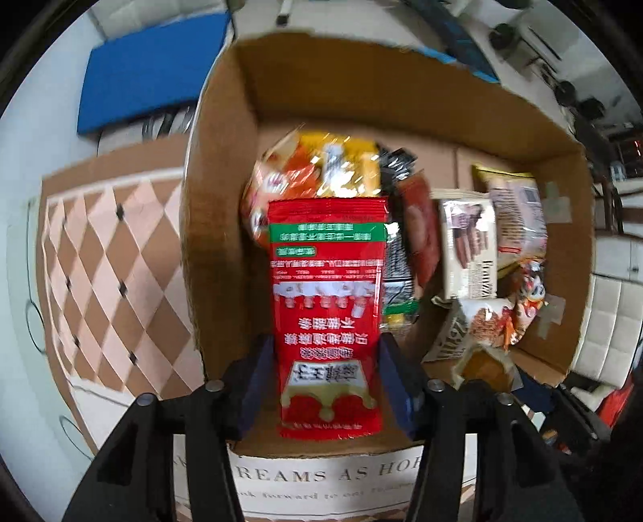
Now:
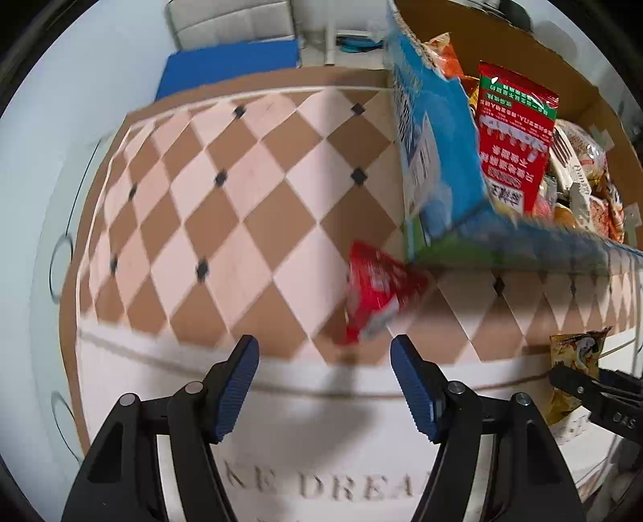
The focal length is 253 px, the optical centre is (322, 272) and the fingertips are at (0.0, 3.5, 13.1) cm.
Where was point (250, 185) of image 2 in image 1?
[143, 300]
